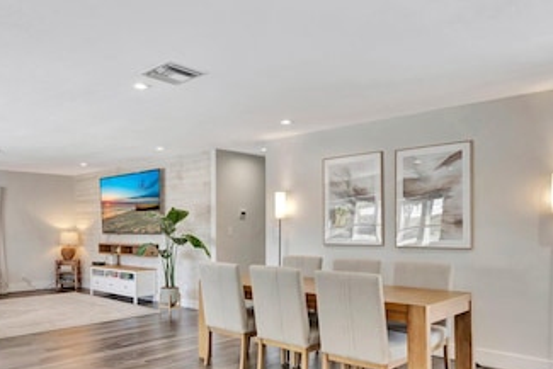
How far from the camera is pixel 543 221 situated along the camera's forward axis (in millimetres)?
4338

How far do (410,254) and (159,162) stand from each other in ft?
14.7

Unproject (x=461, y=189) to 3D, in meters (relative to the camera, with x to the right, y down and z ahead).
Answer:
(1.65, 0.08, 4.69)

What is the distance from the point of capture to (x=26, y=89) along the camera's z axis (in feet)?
12.0

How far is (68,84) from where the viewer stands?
3577mm

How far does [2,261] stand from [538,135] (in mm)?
8435

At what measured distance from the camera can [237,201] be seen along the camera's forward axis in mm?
7238

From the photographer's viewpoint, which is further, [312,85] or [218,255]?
[218,255]

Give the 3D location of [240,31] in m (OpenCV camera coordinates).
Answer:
(-0.23, -0.86, 2.82)

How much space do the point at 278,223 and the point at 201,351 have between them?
84.2 inches

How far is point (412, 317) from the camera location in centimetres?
319

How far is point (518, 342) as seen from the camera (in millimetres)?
4344

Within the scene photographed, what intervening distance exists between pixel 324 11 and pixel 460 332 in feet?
8.49

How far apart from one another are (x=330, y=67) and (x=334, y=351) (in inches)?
78.3

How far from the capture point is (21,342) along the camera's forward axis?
4568 mm

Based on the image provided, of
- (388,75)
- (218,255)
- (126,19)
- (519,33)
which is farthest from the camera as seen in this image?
(218,255)

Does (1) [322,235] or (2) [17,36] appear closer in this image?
(2) [17,36]

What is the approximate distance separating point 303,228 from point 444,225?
158cm

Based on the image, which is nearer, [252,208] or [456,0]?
[456,0]

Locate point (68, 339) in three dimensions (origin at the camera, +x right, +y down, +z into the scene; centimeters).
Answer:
(-230, 172, 479)

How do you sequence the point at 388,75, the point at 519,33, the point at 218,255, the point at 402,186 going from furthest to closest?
the point at 218,255
the point at 402,186
the point at 388,75
the point at 519,33

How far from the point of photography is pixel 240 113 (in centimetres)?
472

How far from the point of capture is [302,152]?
5.84 m
